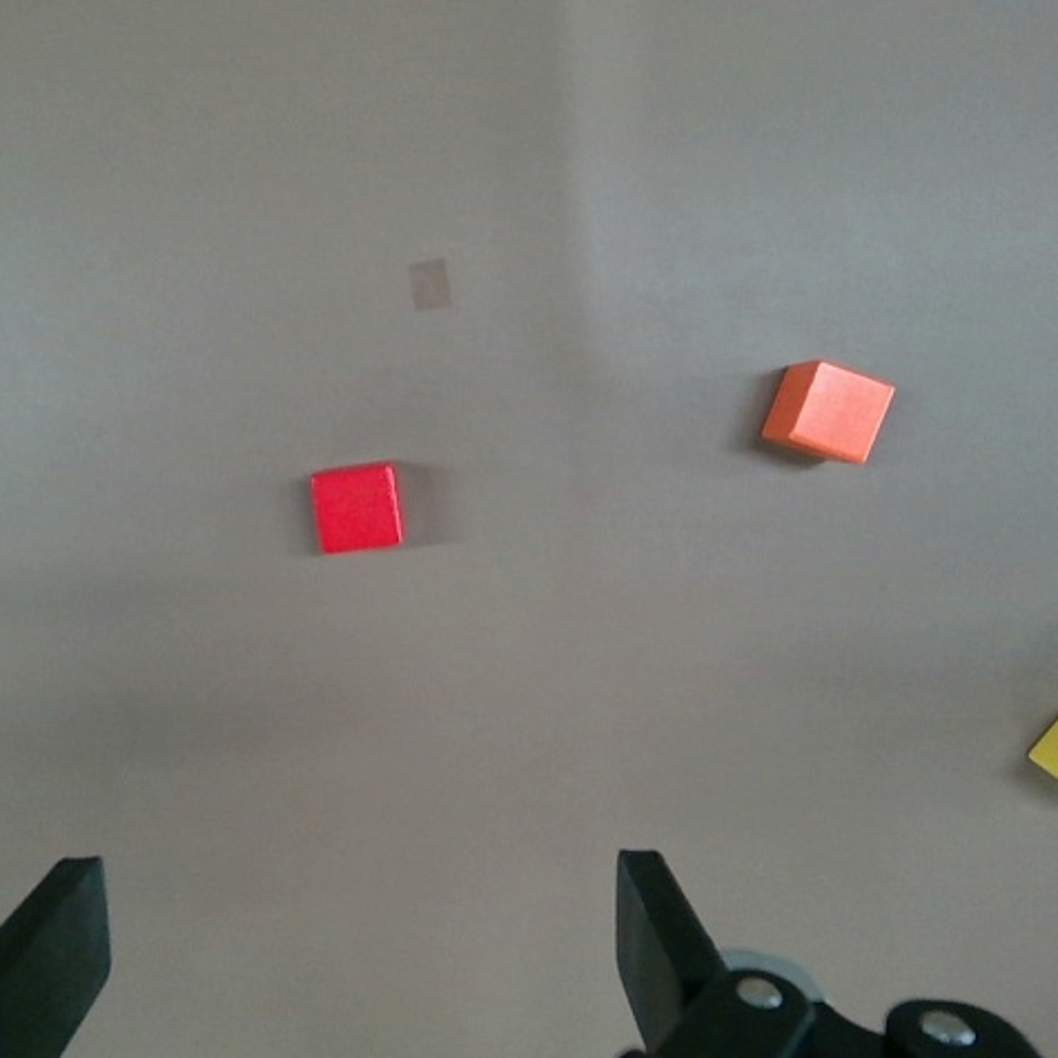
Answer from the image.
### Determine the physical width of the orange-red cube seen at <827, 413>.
Approx. 0.062m

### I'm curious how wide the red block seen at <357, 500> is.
Approx. 0.053m

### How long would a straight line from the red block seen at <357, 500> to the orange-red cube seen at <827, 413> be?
Approx. 0.284m

